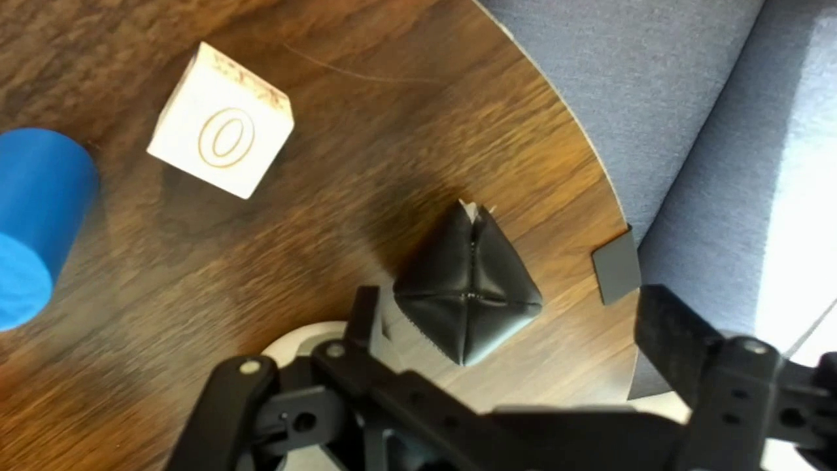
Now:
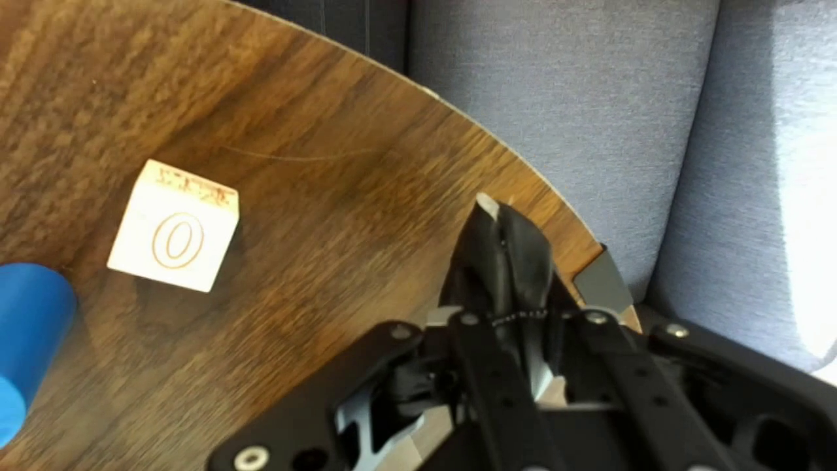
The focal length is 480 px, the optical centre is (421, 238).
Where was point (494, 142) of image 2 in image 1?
[555, 99]
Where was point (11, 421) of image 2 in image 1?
[35, 298]
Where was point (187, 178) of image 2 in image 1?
[241, 71]
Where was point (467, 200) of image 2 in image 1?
[514, 154]
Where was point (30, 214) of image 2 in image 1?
[62, 77]
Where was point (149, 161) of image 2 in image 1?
[202, 43]
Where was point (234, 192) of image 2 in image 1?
[285, 97]
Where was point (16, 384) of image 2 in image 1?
[42, 258]
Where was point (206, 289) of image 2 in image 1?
[245, 196]
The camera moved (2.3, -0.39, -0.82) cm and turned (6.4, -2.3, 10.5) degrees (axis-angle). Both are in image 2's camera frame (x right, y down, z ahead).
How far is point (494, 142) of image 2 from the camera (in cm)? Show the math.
Same point in image 1: (555, 99)
Lens distortion: small
Corrected for the turn = (555, 99) rotated by (-6.4, 2.3, -10.5) degrees = (549, 131)
Disparity in x = 549 - 494 = 55 px
Pixels from centre = 549 - 421 = 128 px
Depth = (focal length * move right - pixels from centre * move ahead) / disparity = (480 * 2.3 - 128 * (-0.82)) / 55 = (1104 - (-104.96)) / 55 = 1208.96 / 55 = 22.0 cm
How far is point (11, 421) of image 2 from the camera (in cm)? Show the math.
Same point in image 1: (35, 298)
Lens distortion: small
Corrected for the turn = (35, 298) rotated by (-6.4, 2.3, -10.5) degrees = (77, 419)
Disparity in x = 77 - 11 = 66 px
Pixels from centre = 77 - 421 = -344 px
Depth = (focal length * move right - pixels from centre * move ahead) / disparity = (480 * 2.3 - (-344) * (-0.82)) / 66 = (1104 - 282.08) / 66 = 821.92 / 66 = 12.5 cm
